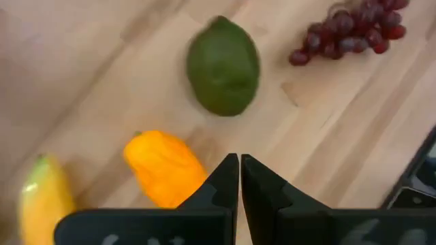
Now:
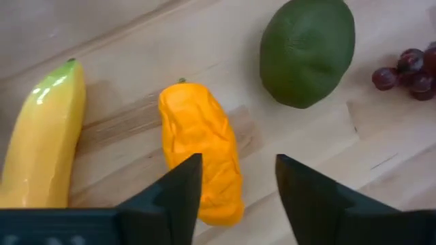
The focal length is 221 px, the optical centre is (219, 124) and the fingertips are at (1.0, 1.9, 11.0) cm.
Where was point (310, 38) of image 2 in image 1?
[217, 69]
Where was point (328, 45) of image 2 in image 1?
[235, 67]
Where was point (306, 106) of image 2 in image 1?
[242, 111]
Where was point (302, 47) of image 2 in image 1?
[215, 77]
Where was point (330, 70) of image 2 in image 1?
[245, 83]
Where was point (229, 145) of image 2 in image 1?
[194, 169]
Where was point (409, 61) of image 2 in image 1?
[308, 41]
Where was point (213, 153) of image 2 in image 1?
[183, 181]
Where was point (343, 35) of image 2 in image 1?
[243, 54]
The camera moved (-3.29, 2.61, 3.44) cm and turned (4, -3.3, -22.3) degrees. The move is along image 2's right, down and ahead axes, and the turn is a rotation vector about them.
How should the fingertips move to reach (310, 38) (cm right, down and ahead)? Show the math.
Same point in image 1: (217, 69)
Lens distortion: small
Corrected for the turn = (217, 69) rotated by (-4, 3.3, 22.3) degrees = (247, 90)
Disparity in x = 247 - 310 = -63 px
Pixels from centre = 247 - 219 = 28 px
Depth = (focal length × move right - pixels from centre × move ahead) / disparity = (221 × (-3.29) - 28 × 3.44) / (-63) = (-727.09 - 96.32) / (-63) = -823.41 / (-63) = 13.1 cm
Right of the camera = (x - centre x) × depth / focal length = (310 - 219) × 13.1 / 221 = 5.4 cm
Down from the camera = (y - centre y) × depth / focal length = (38 - 124) × 13.1 / 221 = -5.1 cm
From the fingertips = (right, down, depth) - fingertips = (5.4, -5.1, 13.1) - (1.0, 1.9, 11.0) = (4.4, -7.0, 2.1) cm
Would closing now pinch that exact spot? no
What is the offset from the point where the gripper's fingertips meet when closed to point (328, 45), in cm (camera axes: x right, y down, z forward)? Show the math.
Same point in image 1: (235, 67)
Lens distortion: small
Corrected for the turn = (235, 67) rotated by (-4, 3.3, 22.3) degrees = (265, 95)
Disparity in x = 265 - 328 = -63 px
Pixels from centre = 265 - 219 = 46 px
Depth = (focal length × move right - pixels from centre × move ahead) / disparity = (221 × (-3.29) - 46 × 3.44) / (-63) = (-727.09 - 158.24) / (-63) = -885.33 / (-63) = 14.1 cm
Right of the camera = (x - centre x) × depth / focal length = (328 - 219) × 14.1 / 221 = 7.0 cm
Down from the camera = (y - centre y) × depth / focal length = (45 - 124) × 14.1 / 221 = -5.0 cm
From the fingertips = (right, down, depth) - fingertips = (7.0, -5.0, 14.1) - (1.0, 1.9, 11.0) = (6.0, -6.9, 3.1) cm
Would closing now pinch that exact spot? no
